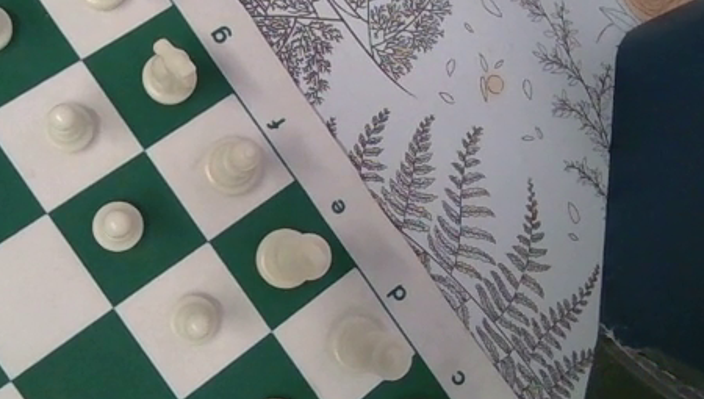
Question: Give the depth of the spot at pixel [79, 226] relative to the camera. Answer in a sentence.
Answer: It's about 0.209 meters away.

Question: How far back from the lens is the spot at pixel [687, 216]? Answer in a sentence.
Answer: Its depth is about 0.235 meters.

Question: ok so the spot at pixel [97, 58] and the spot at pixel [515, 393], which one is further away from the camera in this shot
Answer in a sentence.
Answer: The spot at pixel [515, 393] is further away.

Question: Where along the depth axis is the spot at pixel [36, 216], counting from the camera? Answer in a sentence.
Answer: The depth is 0.205 meters.

